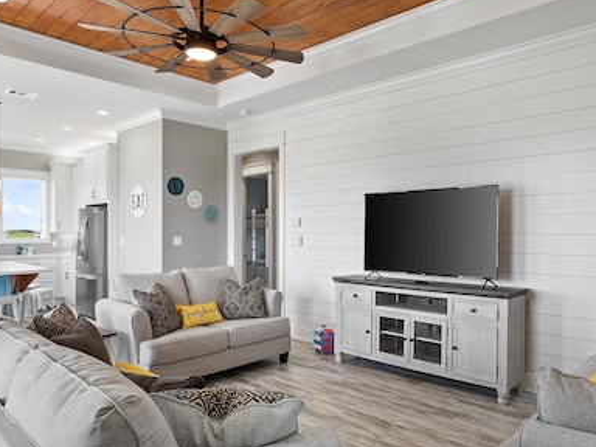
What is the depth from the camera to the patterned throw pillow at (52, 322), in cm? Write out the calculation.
Edges: (68, 305), (40, 335)
Physical size across the view ≈ 20.3 cm
Apparent size = sqrt((68 - 40)^2 + (335 - 305)^2) = 41 px
Focal length ≈ 480 px
Depth = focal length * physical size / apparent size = 480 * 20.3 / 41 = 237.7 cm
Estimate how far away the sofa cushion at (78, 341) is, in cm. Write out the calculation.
Edges: (50, 338), (112, 363)
Physical size across the view ≈ 31.3 cm
Apparent size = sqrt((112 - 50)^2 + (363 - 338)^2) = 67 px
Depth = focal length * physical size / apparent size = 480 * 31.3 / 67 = 224.2 cm
